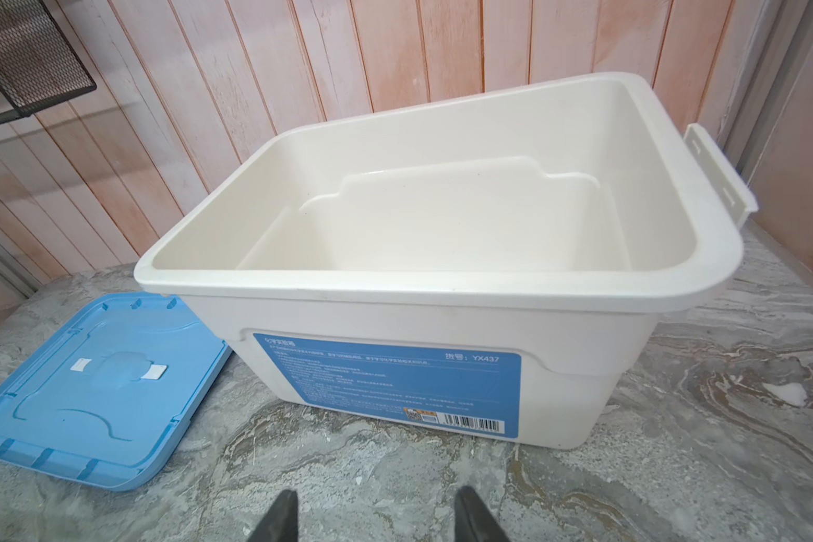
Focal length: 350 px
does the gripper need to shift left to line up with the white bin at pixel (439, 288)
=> No.
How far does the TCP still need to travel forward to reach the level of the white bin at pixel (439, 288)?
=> 78mm or so.
